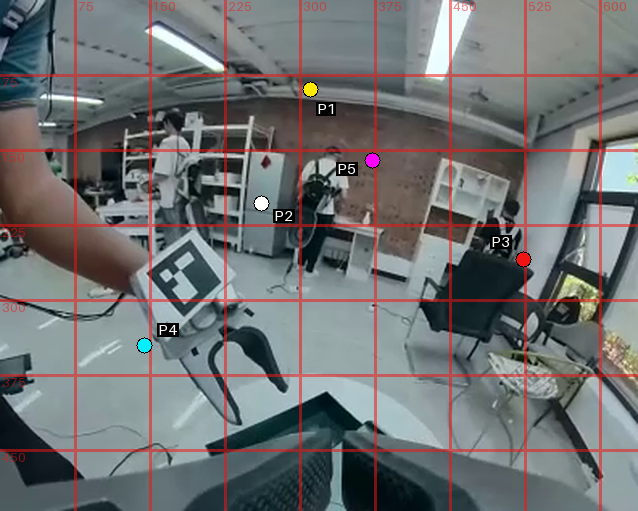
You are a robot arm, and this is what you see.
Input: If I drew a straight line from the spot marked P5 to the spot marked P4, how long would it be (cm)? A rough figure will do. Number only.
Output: 428
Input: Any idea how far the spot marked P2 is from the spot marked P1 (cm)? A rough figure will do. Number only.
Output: 214
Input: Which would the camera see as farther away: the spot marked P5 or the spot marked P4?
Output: spot marked P5
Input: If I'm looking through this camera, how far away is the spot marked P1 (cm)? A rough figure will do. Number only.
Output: 395
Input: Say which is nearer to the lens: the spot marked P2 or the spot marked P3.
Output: spot marked P3
